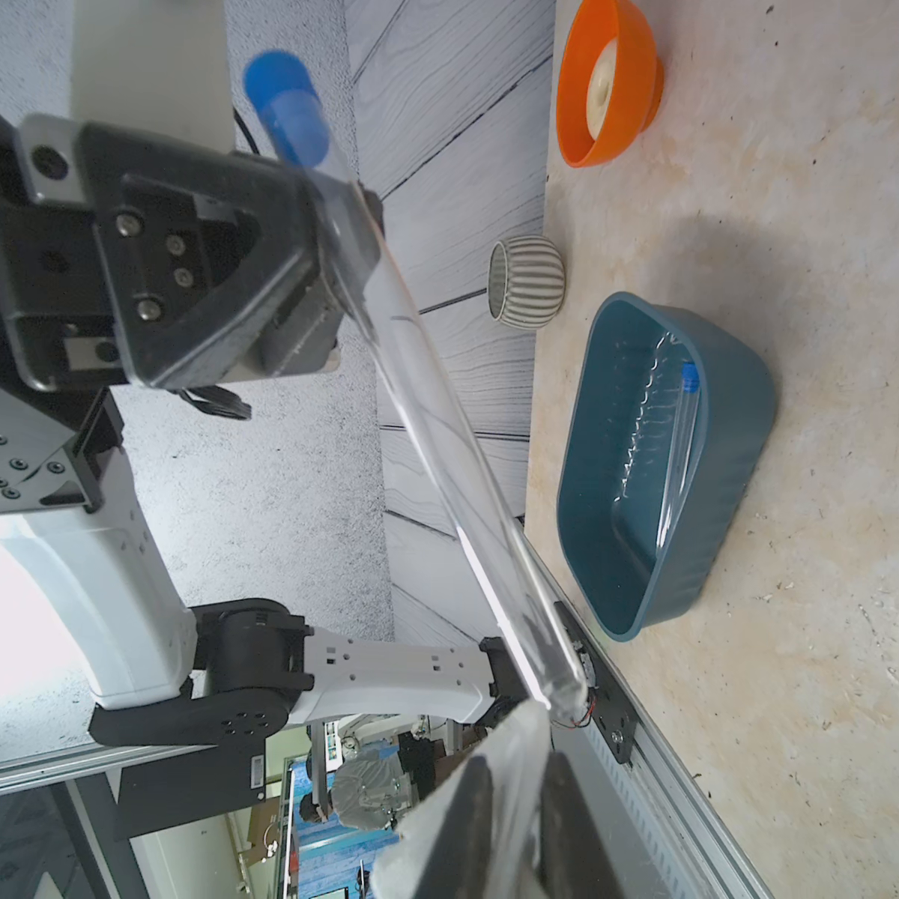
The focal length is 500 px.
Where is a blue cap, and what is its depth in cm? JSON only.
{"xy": [279, 88], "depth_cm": 11.6}
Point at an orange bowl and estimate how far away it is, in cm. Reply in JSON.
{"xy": [613, 141], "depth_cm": 39.6}
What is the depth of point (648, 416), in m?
0.445
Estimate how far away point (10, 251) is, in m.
0.130
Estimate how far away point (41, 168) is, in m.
0.129
